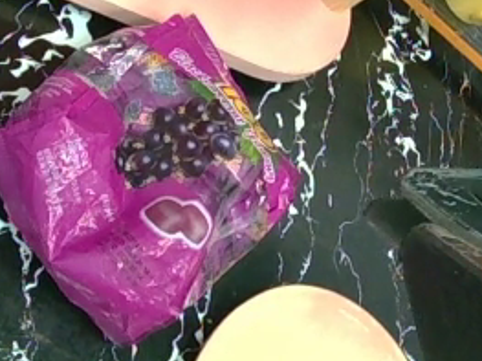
Q1. Planning a pinch grasp on the purple candy bag: how wide is it?
A1. 139 millimeters

Q2. Work out how far the purple candy bag is from the camera's viewpoint.
A2. 371 millimeters

